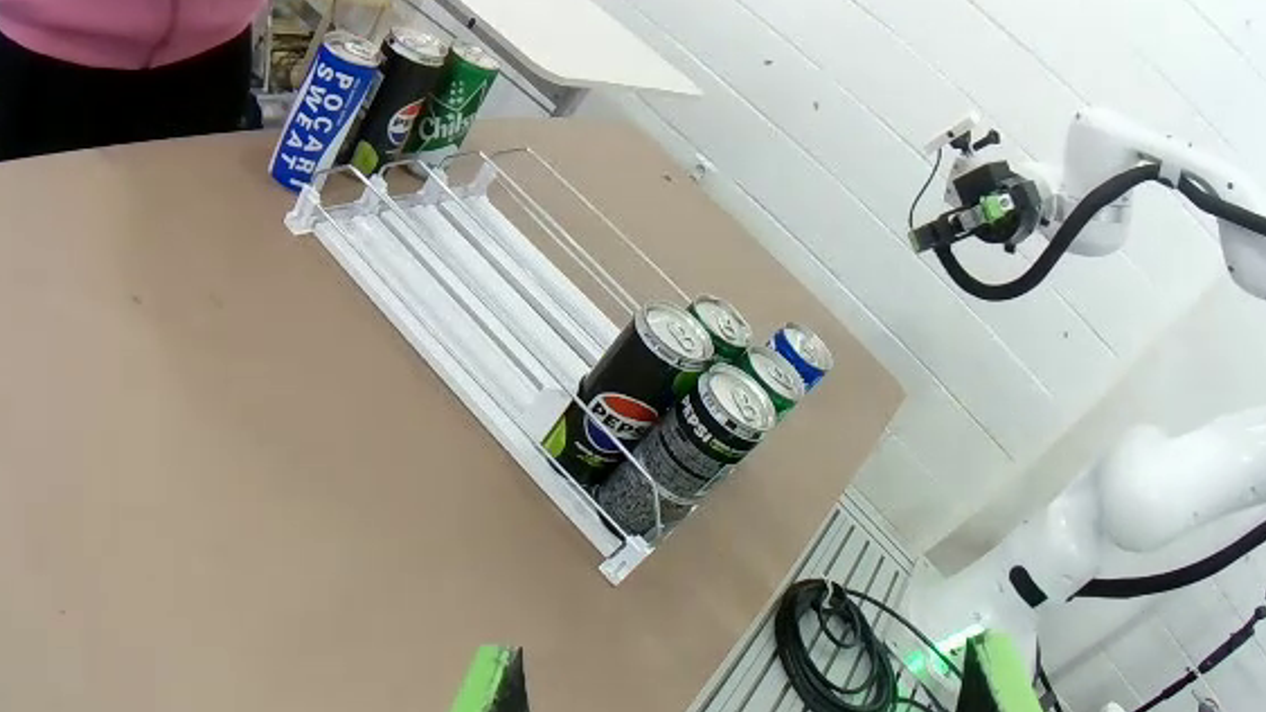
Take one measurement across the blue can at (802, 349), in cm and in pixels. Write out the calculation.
Physical size: about 4.9 cm
Endpoints: (785, 328), (824, 377)
Size in the image = sqrt((824 - 785)^2 + (377 - 328)^2) = 63 px
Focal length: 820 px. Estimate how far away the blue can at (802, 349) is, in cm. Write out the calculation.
Distance = focal length * physical size / size in the image = 820 * 4.9 / 63 = 63.8 cm
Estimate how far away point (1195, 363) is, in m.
1.556
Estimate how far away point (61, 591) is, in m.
0.322
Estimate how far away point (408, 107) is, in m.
0.657
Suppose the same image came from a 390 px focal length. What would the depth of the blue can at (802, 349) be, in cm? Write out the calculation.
Distance = focal length * physical size / size in the image = 390 * 4.9 / 63 = 30.3 cm
